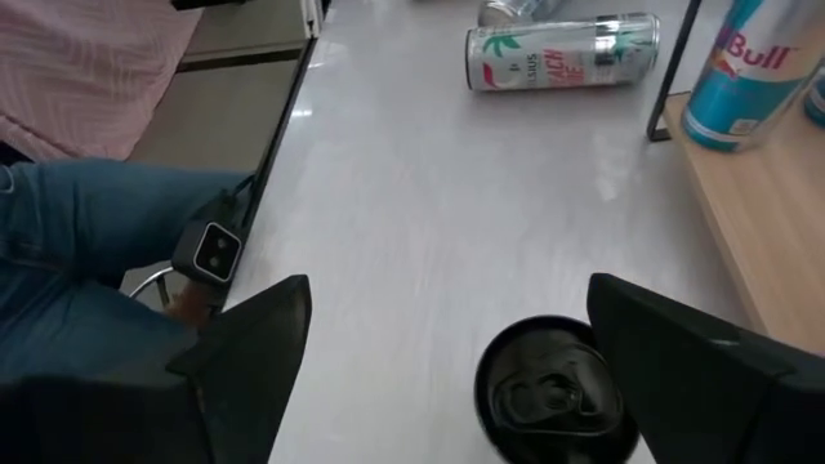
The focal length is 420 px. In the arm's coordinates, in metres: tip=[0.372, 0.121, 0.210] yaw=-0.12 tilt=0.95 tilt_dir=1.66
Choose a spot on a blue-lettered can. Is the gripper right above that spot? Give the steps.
Blue-lettered can: at (815, 102)
Where the gripper would land: (479, 359)
Error right in the image: about 0.220 m
Error up in the image: about 0.173 m
Image right, in the arm's axes = (cos(yaw), sin(yaw)) = (cos(-0.12), sin(-0.12)) = (0.993, -0.120)
Image up, in the arm's axes = (-sin(yaw), cos(yaw)) = (0.120, 0.993)
Move = error right * image right + error up * image up = 0.220 * (0.993, -0.120) + 0.173 * (0.120, 0.993) = (0.239, 0.145) m
Target = tip + move = (0.372, 0.121) + (0.239, 0.145) = (0.611, 0.266) m
Length of the move = sqrt(0.239^2 + 0.145^2) = 0.280 m
Lined up (within 0.02 m)? 0.280 >= 0.02, so no
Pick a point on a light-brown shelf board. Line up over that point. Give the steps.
Light-brown shelf board: at (761, 184)
Where the gripper would land: (479, 359)
Error right in the image: about 0.176 m
Error up in the image: about 0.124 m
Image right, in the arm's axes = (cos(yaw), sin(yaw)) = (cos(-0.12), sin(-0.12)) = (0.993, -0.120)
Image up, in the arm's axes = (-sin(yaw), cos(yaw)) = (0.120, 0.993)
Move = error right * image right + error up * image up = 0.176 * (0.993, -0.120) + 0.124 * (0.120, 0.993) = (0.190, 0.102) m
Target = tip + move = (0.372, 0.121) + (0.190, 0.102) = (0.562, 0.223) m
Length of the move = sqrt(0.190^2 + 0.102^2) = 0.216 m
Lined up already (within 0.02 m)? 0.216 >= 0.02, so no
